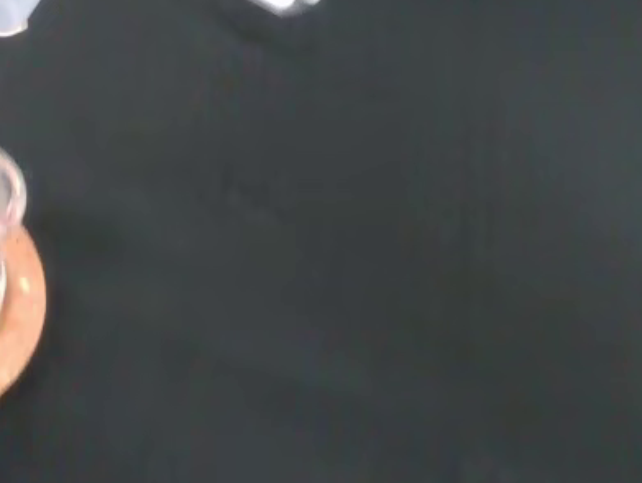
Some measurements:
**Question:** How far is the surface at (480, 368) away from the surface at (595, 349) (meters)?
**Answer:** 0.071 m

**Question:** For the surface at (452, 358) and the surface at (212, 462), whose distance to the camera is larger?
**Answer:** the surface at (452, 358)

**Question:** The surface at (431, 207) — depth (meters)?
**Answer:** 0.434 m

